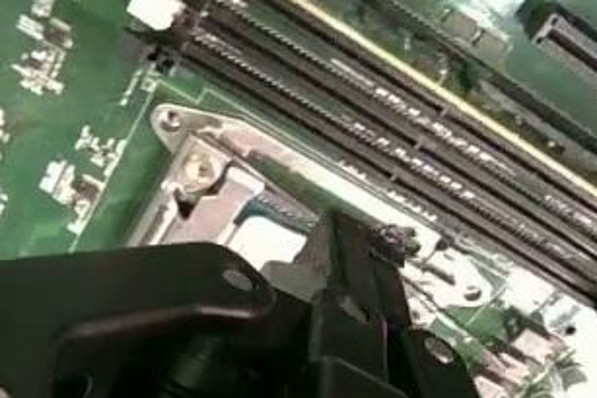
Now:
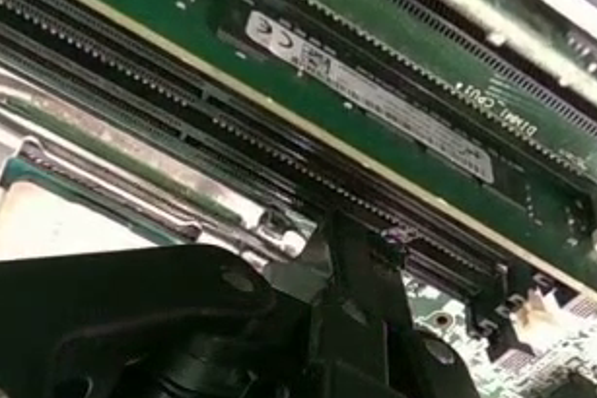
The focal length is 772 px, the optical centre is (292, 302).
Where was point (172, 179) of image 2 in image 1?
[370, 214]
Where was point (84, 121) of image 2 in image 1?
[310, 169]
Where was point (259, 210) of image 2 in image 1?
[436, 238]
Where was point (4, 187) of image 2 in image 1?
[237, 223]
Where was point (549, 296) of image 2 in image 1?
out of view
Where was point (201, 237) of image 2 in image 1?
hidden
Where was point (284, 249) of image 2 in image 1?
[454, 270]
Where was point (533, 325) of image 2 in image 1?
out of view
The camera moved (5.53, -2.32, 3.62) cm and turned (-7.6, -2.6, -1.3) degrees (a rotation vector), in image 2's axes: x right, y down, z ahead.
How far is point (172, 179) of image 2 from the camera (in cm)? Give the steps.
Match in image 1: (370, 214)
Lens distortion: small
Without the rotation = (370, 214) rotated by (7.6, 2.6, 1.3) degrees = (411, 109)
Disparity in x = 411 - 172 = 239 px
Pixels from centre = 411 - 292 = 119 px
Depth = (focal length * move right - pixels from centre * move ahead) / disparity = (772 * 5.53 - 119 * 3.62) / 239 = (4269.16 - 430.78) / 239 = 3838.38 / 239 = 16.1 cm
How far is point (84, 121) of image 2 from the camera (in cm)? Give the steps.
Match in image 1: (310, 169)
Lens distortion: small
Without the rotation = (310, 169) rotated by (7.6, 2.6, 1.3) degrees = (351, 61)
Disparity in x = 351 - 84 = 267 px
Pixels from centre = 351 - 292 = 59 px
Depth = (focal length * move right - pixels from centre * move ahead) / disparity = (772 * 5.53 - 59 * 3.62) / 267 = (4269.16 - 213.58) / 267 = 4055.58 / 267 = 15.2 cm
